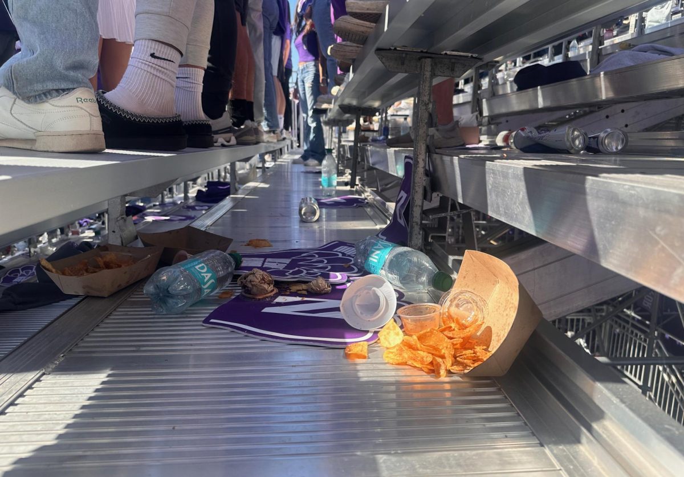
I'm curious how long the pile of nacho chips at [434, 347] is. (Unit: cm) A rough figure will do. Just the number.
19
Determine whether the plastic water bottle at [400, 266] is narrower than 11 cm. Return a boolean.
true
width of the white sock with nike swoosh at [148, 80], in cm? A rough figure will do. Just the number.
9
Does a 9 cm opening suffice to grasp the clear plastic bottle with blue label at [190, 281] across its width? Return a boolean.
true
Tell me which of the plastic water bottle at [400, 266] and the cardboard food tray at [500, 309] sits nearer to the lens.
cardboard food tray
